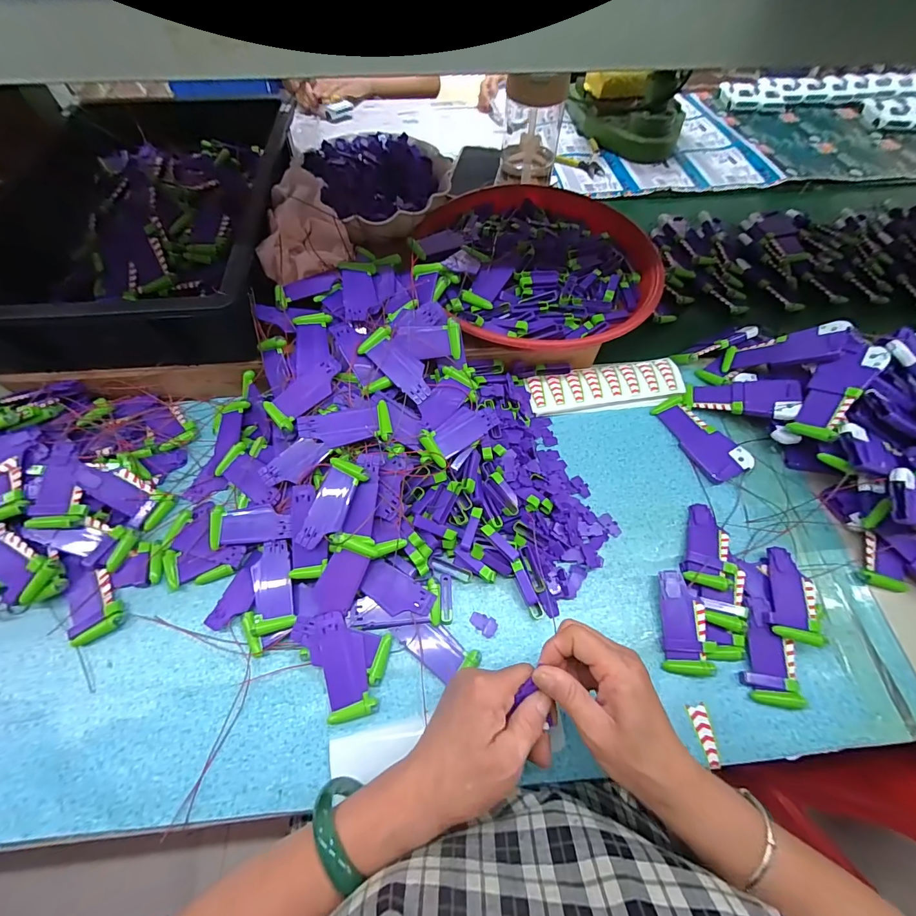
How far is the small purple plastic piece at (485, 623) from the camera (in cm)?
39.4
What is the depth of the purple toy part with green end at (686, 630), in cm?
38.8
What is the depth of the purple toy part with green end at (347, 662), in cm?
36.4
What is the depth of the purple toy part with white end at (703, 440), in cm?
48.4
